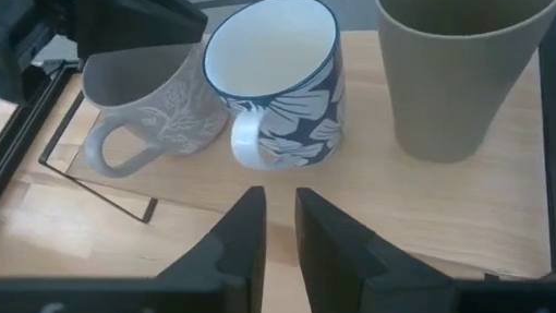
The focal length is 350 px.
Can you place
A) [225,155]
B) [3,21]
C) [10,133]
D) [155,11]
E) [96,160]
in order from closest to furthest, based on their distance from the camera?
[3,21] → [155,11] → [96,160] → [225,155] → [10,133]

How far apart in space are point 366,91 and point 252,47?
113mm

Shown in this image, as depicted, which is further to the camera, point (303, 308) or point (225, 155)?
point (303, 308)

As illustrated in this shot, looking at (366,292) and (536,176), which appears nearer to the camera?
(366,292)

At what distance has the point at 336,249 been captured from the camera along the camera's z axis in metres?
0.072

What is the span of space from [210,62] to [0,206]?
56.9 centimetres

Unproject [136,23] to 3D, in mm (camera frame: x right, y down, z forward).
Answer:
(-90, -85, 217)

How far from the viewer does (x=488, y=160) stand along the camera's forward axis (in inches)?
9.71

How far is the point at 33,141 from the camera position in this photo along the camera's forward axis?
0.631m

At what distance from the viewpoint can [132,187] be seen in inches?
12.69

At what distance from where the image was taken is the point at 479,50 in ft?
0.488

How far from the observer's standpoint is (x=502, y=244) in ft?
0.727

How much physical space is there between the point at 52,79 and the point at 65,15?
590 mm

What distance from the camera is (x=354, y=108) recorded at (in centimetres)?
29.5

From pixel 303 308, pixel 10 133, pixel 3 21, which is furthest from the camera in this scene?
pixel 10 133

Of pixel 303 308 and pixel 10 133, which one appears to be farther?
pixel 10 133

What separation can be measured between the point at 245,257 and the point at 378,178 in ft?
0.693

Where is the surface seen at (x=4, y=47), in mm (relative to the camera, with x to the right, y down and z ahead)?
(-133, -53, 161)

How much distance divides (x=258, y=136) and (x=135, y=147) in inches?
7.55

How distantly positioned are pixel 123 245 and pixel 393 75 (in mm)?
419

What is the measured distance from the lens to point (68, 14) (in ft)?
0.641

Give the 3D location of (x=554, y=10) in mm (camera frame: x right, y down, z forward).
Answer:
(109, -58, 144)

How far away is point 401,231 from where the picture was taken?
9.47 inches
